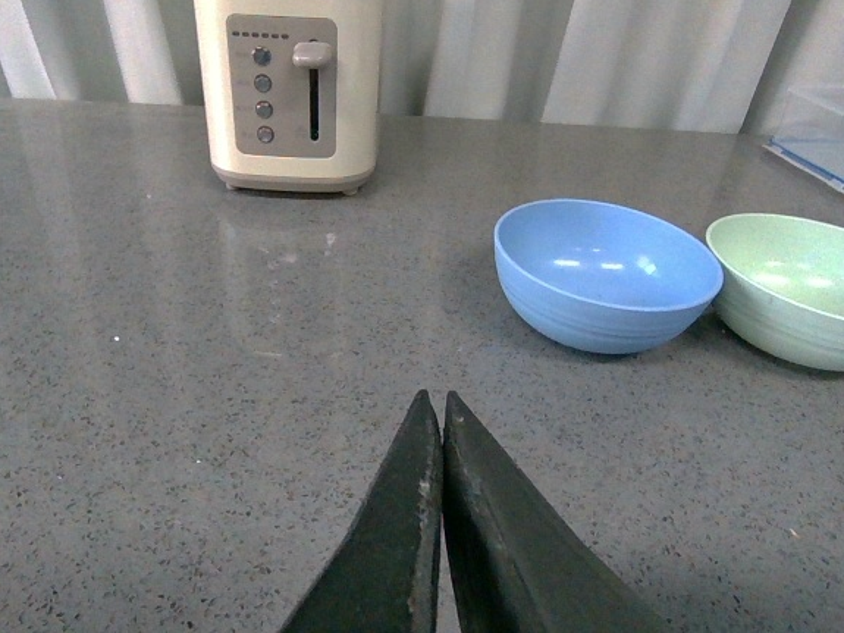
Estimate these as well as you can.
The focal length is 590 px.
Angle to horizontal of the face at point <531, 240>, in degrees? 64
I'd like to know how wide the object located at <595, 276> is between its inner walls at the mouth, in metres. 0.128
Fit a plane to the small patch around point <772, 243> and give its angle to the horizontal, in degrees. 62
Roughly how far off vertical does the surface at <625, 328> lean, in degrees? 15
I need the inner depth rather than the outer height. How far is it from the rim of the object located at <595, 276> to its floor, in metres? 0.046
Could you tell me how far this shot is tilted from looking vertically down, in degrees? 55
